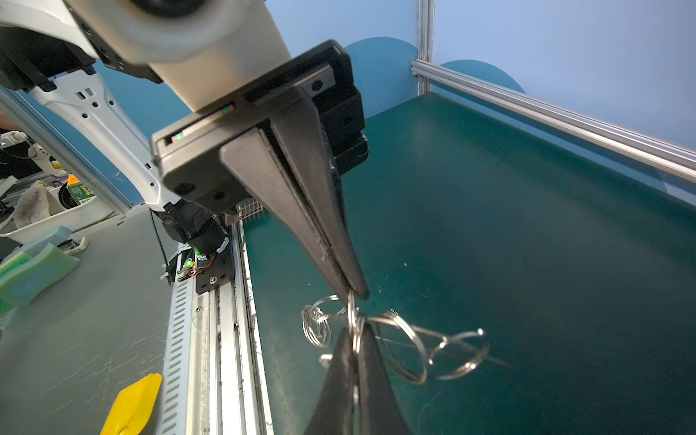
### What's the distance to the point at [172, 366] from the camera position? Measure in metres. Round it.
0.38 metres

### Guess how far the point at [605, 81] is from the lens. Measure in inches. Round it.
18 inches

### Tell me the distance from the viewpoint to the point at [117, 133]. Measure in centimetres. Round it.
34 centimetres

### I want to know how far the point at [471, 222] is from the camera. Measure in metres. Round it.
0.46 metres

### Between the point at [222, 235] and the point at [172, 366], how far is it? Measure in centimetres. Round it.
22 centimetres

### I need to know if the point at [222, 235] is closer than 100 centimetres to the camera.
yes

